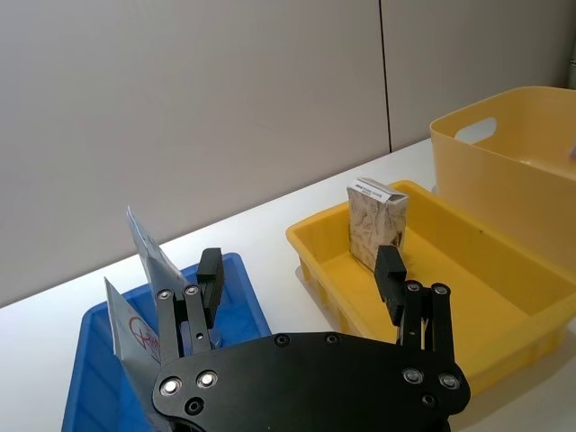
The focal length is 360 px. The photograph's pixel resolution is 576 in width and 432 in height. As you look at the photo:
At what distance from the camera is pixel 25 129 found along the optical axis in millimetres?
424

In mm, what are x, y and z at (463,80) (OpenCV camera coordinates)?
(358, -277, 714)

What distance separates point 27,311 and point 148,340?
386 millimetres

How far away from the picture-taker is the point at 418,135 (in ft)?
2.426

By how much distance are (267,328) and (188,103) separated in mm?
341

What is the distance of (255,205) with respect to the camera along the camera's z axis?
0.634m

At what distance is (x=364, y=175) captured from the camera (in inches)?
26.19

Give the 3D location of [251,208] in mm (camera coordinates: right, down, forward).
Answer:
(-63, -15, 633)

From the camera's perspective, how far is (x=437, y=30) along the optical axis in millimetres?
629

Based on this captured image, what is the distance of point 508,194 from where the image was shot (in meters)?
0.395

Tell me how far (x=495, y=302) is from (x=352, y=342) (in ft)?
1.038

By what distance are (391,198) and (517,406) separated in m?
0.207

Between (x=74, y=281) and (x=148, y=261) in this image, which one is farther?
(x=74, y=281)

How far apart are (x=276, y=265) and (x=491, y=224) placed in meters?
0.281

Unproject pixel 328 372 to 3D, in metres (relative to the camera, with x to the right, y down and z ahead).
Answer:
(0.013, 0.048, 0.110)

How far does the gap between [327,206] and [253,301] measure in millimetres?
288

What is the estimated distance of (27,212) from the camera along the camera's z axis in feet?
1.525

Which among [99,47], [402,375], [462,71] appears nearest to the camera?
[402,375]

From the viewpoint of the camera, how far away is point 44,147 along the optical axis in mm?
441

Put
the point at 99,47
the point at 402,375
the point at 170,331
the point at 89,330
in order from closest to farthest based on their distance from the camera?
the point at 402,375
the point at 170,331
the point at 89,330
the point at 99,47

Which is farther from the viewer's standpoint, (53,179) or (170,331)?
(53,179)

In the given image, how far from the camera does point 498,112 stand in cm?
52.6
